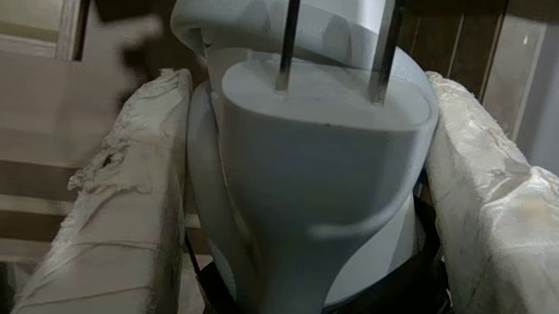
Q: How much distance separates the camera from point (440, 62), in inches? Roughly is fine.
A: Point (440, 62) sits about 23 in away.
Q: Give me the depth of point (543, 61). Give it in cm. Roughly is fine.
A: It's about 54 cm away.
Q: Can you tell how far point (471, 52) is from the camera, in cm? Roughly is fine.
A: 55 cm, roughly.
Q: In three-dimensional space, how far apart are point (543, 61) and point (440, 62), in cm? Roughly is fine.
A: Straight line: 10 cm.
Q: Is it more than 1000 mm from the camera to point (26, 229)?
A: no
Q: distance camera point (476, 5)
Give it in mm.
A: Approximately 551 mm.
